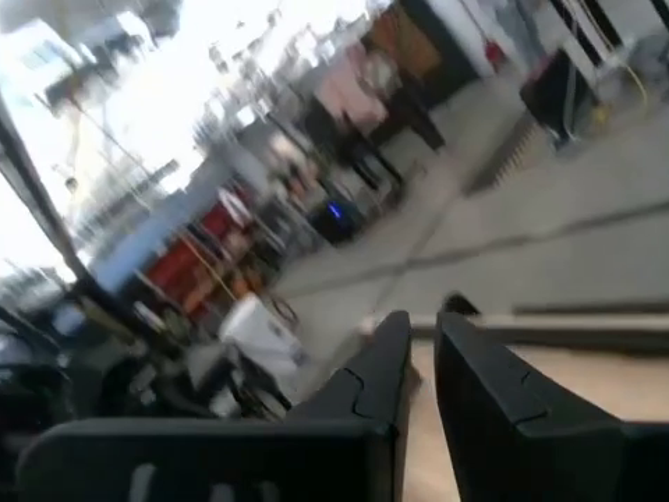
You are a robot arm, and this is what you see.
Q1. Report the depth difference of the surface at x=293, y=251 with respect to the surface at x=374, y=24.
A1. 0.83 m

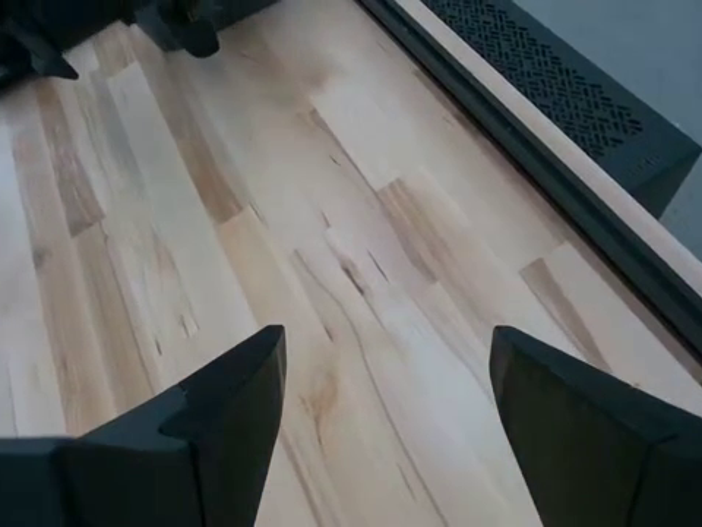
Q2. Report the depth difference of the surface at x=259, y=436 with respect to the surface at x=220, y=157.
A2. -0.36 m

